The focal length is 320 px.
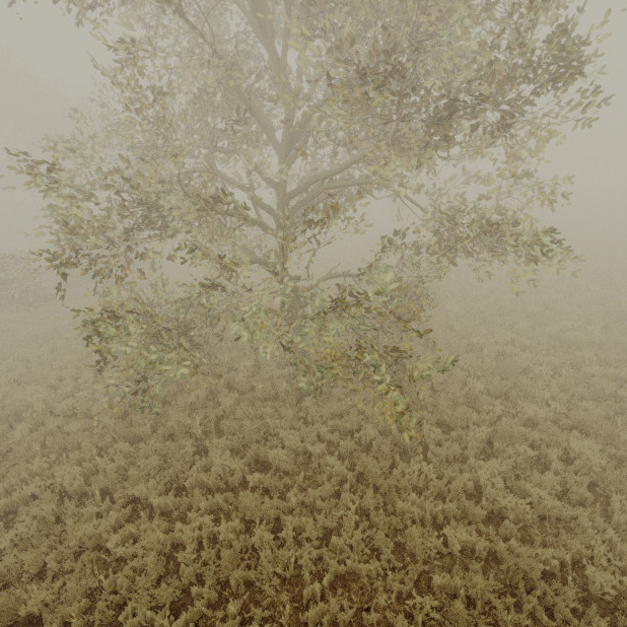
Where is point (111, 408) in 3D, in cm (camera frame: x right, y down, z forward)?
(-613, 287, 979)

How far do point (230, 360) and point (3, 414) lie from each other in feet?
21.0

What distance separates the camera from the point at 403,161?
5105 millimetres

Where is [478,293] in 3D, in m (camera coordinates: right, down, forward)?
(7.65, -0.91, 15.14)

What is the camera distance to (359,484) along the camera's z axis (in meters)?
7.10

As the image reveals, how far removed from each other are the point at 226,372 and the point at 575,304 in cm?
1427

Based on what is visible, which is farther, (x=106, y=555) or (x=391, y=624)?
(x=106, y=555)

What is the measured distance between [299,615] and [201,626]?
5.13 ft

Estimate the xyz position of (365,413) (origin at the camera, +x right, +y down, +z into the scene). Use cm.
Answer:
(133, 256, 833)

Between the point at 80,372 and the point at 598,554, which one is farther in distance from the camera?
the point at 80,372

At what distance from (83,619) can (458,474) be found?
7177mm

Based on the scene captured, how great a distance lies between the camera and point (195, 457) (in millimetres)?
7834

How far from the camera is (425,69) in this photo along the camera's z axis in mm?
5208

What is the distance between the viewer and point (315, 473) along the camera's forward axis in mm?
7460

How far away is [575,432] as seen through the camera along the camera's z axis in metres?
7.70

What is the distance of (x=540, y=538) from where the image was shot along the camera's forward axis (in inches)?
232

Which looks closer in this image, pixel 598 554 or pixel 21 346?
pixel 598 554

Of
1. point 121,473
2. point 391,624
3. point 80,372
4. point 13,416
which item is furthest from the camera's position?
point 80,372

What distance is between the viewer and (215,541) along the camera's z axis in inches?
246

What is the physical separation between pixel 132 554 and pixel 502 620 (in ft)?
21.0

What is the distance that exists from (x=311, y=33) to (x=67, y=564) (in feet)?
36.2

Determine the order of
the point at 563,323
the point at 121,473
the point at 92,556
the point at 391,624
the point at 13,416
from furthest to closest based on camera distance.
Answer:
the point at 563,323 → the point at 13,416 → the point at 121,473 → the point at 92,556 → the point at 391,624
